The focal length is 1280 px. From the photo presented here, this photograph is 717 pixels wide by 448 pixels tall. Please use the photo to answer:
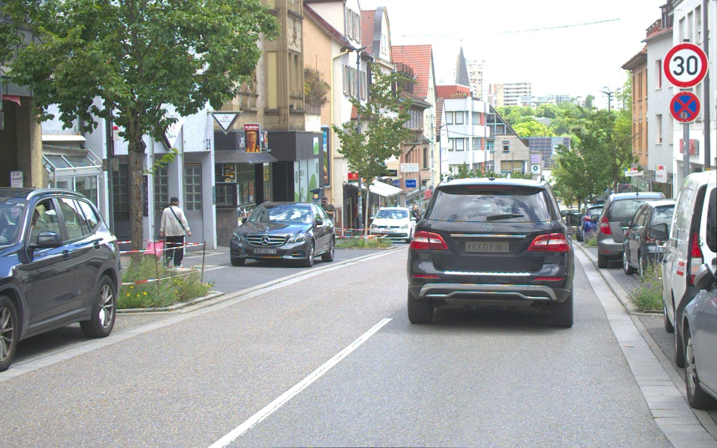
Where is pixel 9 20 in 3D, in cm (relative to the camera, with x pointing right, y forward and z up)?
(-593, 2187, 338)

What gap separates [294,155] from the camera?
145ft

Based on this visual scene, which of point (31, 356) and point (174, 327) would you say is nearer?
point (31, 356)

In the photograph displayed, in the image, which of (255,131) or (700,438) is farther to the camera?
(255,131)

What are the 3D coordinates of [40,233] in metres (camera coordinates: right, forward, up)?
(-3.13, 12.66, -0.14)

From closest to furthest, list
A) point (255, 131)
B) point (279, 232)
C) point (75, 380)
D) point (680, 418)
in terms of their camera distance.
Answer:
point (680, 418) → point (75, 380) → point (279, 232) → point (255, 131)

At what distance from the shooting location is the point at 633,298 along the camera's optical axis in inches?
776

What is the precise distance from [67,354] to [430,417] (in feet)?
17.2

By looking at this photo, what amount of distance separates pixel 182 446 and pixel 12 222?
7.23 meters

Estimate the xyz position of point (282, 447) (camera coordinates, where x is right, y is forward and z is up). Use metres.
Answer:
(-0.45, 7.87, -1.39)

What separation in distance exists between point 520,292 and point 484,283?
399mm

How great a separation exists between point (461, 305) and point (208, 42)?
241 inches

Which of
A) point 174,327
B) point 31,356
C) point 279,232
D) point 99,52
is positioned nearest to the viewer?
point 31,356

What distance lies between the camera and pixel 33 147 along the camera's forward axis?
2442 cm

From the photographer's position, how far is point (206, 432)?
8.46m

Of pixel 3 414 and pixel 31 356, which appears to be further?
pixel 31 356

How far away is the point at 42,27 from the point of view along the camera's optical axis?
1929 cm

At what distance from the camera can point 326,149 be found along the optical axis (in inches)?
2050

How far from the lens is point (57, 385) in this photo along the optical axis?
1076 centimetres

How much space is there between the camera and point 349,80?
201 feet

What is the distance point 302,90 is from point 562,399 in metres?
35.6

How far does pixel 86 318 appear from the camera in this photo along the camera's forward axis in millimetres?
13552

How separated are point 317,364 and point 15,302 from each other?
2.81 meters
